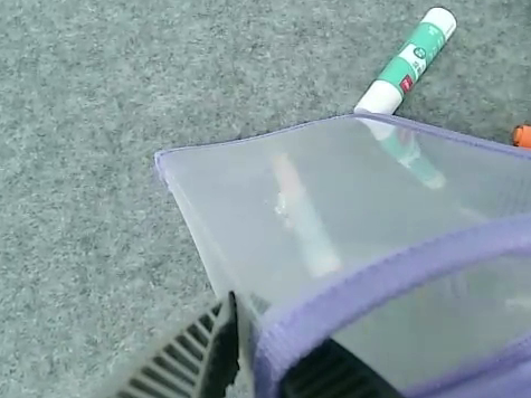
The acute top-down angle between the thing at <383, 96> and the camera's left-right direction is 52°.
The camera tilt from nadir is 18°.
